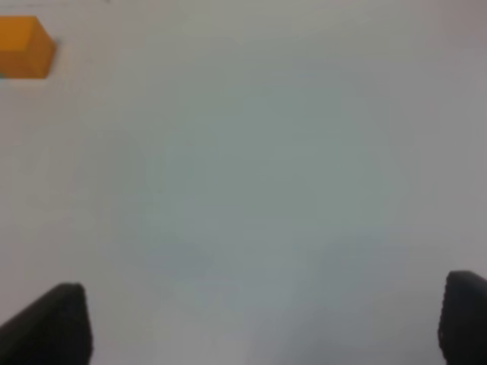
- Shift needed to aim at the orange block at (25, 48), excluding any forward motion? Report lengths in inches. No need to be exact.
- 7 inches to the left and 1 inch up
